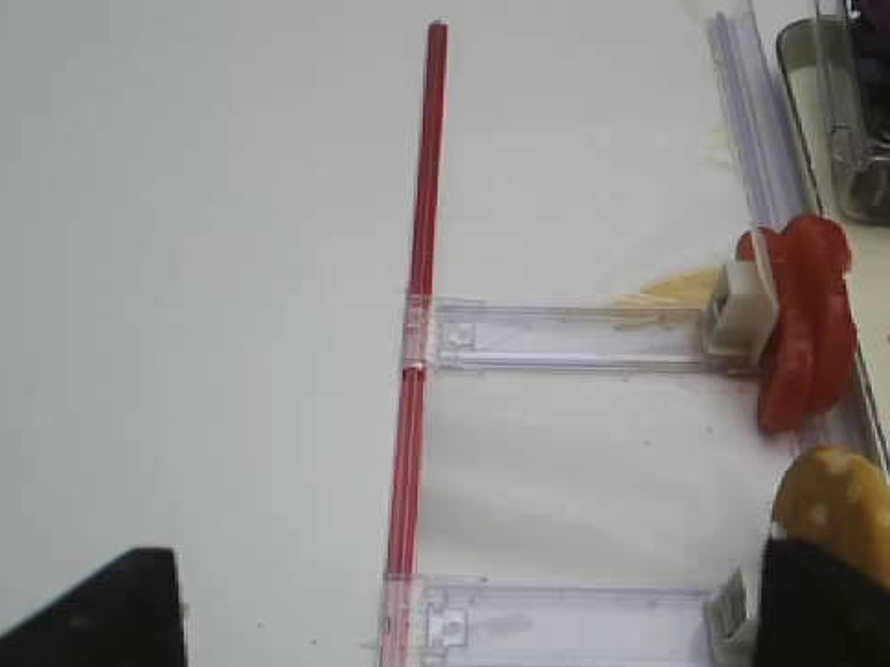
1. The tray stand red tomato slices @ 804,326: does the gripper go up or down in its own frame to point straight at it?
down
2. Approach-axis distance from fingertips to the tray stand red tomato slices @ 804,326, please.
24.0 cm
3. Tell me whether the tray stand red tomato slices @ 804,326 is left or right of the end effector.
right
